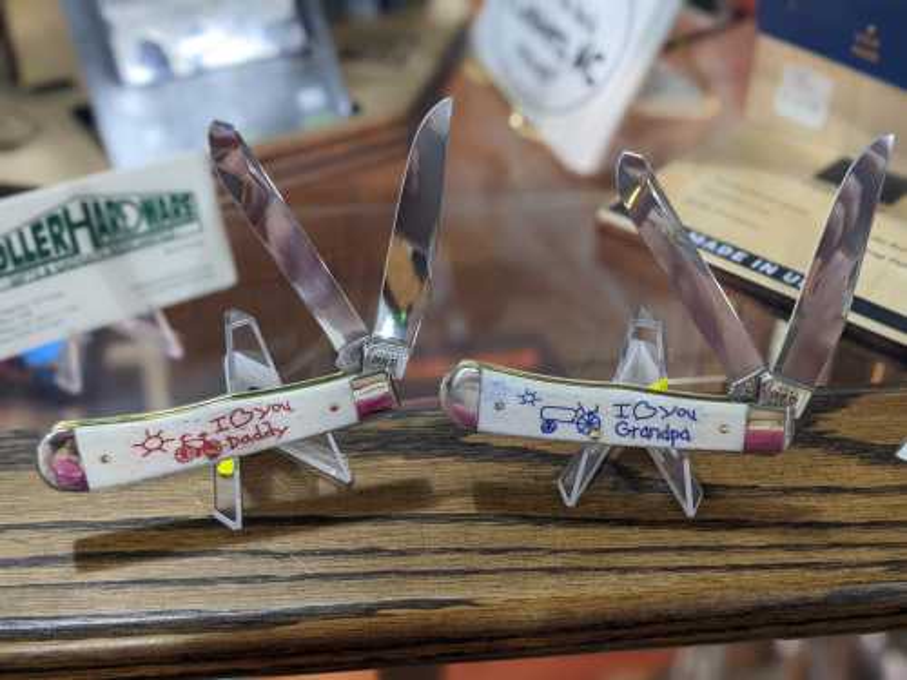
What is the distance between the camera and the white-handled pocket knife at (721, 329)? It's roughly 53.9 centimeters from the lens.
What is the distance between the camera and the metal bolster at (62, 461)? It's roughly 51.0 centimeters from the lens.
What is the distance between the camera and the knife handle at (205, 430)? It's roughly 51.9 centimeters from the lens.
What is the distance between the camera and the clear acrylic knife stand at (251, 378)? It's roughly 55.2 centimeters from the lens.
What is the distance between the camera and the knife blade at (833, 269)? It's roughly 53.3 centimeters from the lens.
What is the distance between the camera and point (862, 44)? It's roughly 66.5 centimeters from the lens.
